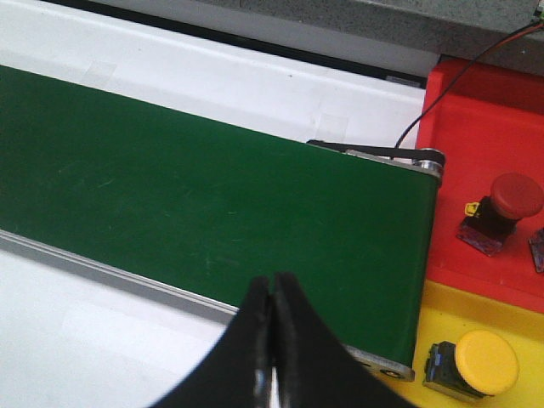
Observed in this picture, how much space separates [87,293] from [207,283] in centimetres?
13.3

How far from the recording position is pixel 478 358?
260mm

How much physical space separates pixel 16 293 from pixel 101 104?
178 mm

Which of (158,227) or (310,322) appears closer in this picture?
(310,322)

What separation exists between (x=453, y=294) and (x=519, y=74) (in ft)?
0.796

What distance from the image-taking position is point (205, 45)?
1.681 feet

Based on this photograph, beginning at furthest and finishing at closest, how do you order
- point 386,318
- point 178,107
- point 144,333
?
point 178,107
point 144,333
point 386,318

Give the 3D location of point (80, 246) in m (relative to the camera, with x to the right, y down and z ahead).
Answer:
(-0.138, 0.038, 0.308)

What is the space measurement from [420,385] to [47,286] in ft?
1.040

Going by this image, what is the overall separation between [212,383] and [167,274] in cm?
24.1

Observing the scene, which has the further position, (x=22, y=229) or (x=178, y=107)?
(x=178, y=107)

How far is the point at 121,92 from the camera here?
1.559ft

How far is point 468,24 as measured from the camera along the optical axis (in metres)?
0.389

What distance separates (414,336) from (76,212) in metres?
0.259

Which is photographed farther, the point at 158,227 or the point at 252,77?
the point at 252,77

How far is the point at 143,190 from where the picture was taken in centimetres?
33.0

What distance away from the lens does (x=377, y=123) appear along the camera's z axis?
450 millimetres

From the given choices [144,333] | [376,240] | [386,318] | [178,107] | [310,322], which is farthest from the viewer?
[178,107]

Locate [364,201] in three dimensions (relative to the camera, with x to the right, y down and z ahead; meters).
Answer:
(0.074, 0.006, 0.324)

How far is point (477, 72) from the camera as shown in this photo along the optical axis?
435 mm

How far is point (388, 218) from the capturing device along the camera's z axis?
317 mm

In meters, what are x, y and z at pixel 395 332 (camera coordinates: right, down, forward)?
(0.083, 0.091, 0.277)

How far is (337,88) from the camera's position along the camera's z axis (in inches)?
18.72
